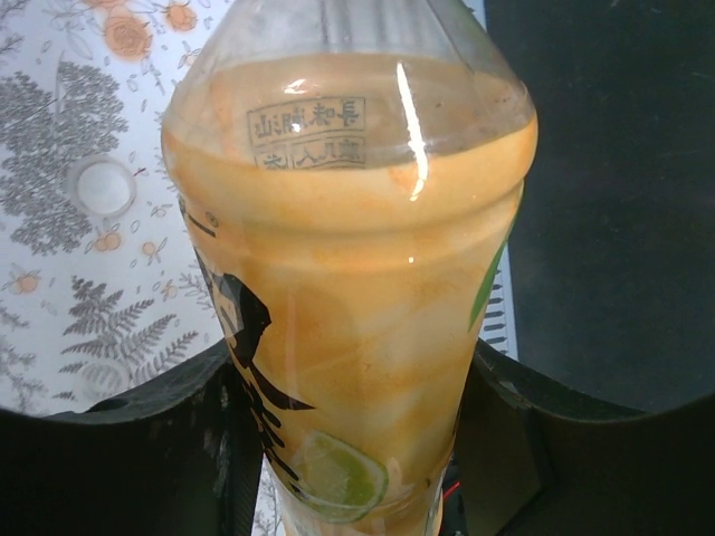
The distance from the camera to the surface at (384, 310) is 6.2 centimeters.
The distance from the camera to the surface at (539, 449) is 7.0 centimeters.
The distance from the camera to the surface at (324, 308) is 6.2 centimeters.
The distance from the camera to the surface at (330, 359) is 6.8 centimeters.
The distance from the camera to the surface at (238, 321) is 7.4 centimeters.
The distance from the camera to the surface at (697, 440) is 4.1 centimeters.
